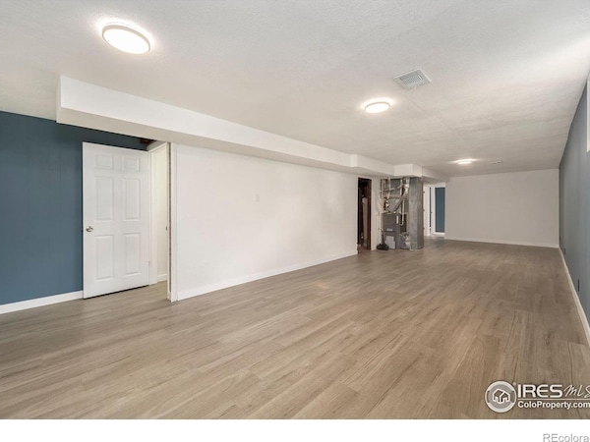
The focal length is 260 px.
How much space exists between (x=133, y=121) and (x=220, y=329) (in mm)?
2378

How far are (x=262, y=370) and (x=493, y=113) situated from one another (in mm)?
3957

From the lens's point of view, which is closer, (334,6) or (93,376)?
(334,6)

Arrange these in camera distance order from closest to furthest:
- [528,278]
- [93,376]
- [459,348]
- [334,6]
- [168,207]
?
1. [334,6]
2. [93,376]
3. [459,348]
4. [168,207]
5. [528,278]

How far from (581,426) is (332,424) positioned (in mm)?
1323

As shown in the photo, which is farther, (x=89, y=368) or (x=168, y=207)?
(x=168, y=207)

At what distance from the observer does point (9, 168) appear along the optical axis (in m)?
3.09

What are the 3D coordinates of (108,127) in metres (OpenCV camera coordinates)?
(-2.09, -1.05, 2.90)

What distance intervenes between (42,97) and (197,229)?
2197mm

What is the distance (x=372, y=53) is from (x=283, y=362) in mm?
2529

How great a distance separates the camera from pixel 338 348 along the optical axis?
7.66 ft

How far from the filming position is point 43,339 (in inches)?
97.7

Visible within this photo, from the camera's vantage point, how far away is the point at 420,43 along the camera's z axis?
190 cm

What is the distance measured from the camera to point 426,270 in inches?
205

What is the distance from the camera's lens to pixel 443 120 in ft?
11.8

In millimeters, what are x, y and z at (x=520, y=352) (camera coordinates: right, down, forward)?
(1914, 1116, 2255)

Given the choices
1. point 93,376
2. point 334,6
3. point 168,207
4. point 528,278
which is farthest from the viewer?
point 528,278

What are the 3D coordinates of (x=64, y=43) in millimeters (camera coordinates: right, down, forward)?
(-1666, -1280, 1865)

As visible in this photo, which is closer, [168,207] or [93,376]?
[93,376]

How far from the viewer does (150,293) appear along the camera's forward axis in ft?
12.8

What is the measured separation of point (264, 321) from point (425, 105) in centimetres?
308

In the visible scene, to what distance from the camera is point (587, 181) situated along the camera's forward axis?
2525 millimetres

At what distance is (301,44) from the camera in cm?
191
